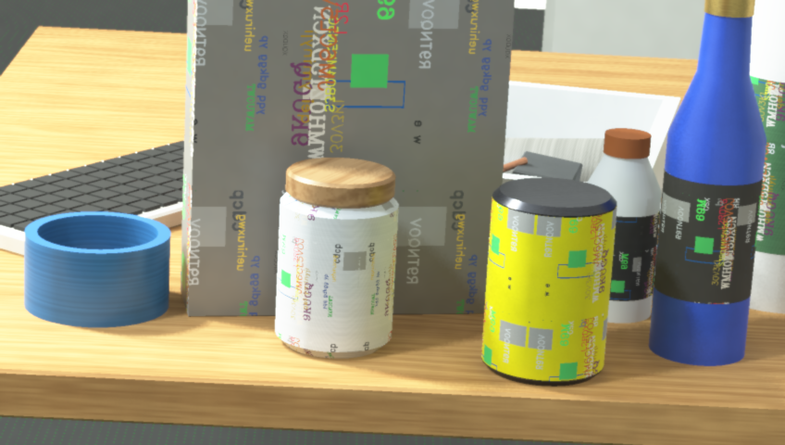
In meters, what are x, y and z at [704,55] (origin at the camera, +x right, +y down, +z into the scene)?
(0.187, -0.100, 1.311)

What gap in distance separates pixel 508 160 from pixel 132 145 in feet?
1.15

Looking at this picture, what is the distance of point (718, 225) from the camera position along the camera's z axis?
51.88 inches

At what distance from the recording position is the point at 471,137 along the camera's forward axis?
4.529 feet

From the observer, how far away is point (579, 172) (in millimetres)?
1548

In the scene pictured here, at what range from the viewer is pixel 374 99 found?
4.467 ft

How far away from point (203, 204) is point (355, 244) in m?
0.12

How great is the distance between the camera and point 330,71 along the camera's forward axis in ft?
4.43

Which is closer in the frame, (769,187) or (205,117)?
(205,117)

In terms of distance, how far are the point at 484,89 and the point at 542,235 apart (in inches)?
5.70

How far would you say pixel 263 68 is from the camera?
1.34 meters

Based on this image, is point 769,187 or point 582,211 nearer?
point 582,211

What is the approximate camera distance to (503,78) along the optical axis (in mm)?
1373

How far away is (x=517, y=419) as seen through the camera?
1.28 metres

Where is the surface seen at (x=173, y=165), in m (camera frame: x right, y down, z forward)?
(-0.167, -0.043, 1.667)

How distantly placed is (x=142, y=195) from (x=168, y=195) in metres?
0.02

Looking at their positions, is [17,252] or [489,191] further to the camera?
[17,252]

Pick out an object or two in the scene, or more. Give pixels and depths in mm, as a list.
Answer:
- can [548, 281]: 1271 mm
